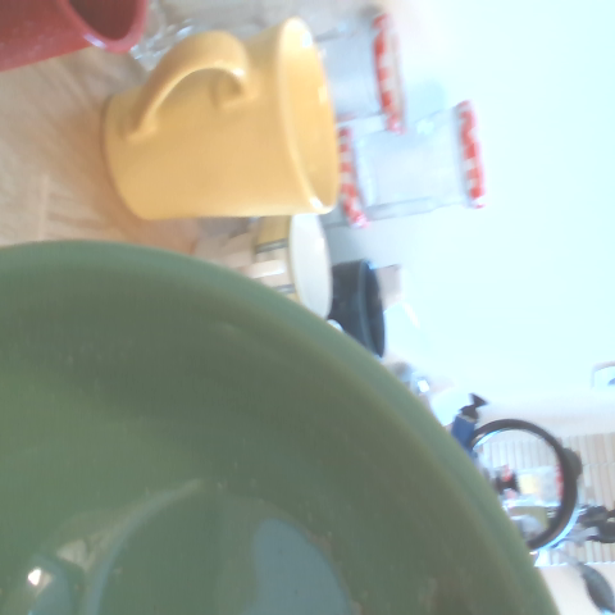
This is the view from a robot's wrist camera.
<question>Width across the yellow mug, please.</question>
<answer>Approximately 5.2 inches</answer>
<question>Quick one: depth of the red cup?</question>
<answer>Approximately 11.2 inches</answer>
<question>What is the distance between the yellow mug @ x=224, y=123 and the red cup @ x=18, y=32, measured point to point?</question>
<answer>Approximately 4.9 inches</answer>
